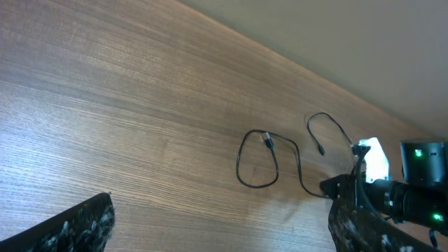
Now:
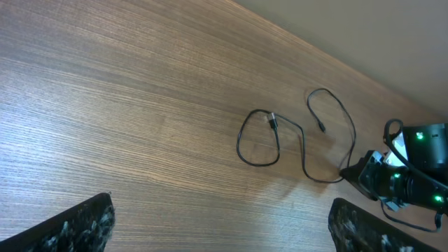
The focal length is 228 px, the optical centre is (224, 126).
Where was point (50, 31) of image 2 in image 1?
[63, 60]
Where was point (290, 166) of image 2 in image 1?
[290, 189]
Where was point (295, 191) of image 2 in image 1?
[295, 215]
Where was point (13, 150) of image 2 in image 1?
[21, 174]
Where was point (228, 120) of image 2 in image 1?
[229, 144]
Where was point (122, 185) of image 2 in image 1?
[124, 209]
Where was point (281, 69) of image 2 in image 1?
[280, 94]
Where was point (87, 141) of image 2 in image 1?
[92, 164]
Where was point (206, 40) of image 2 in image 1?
[209, 67]
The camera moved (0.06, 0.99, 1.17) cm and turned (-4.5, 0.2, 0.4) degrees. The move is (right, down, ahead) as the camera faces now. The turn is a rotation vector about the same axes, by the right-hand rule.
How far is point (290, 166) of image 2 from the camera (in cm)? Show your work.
In image 1: (290, 189)
Lens distortion: small
Without the rotation = (290, 189) rotated by (4.5, -0.2, -0.4) degrees = (288, 170)
Parallax in y = 170 - 166 = 4 px, too small to triangulate
Depth by eye ≈ 44.0 cm
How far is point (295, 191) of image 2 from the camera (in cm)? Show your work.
In image 1: (295, 215)
Lens distortion: small
Without the rotation = (295, 215) rotated by (4.5, -0.2, -0.4) degrees = (293, 194)
Parallax in y = 194 - 191 = 3 px, too small to triangulate
Depth by eye ≈ 43.2 cm
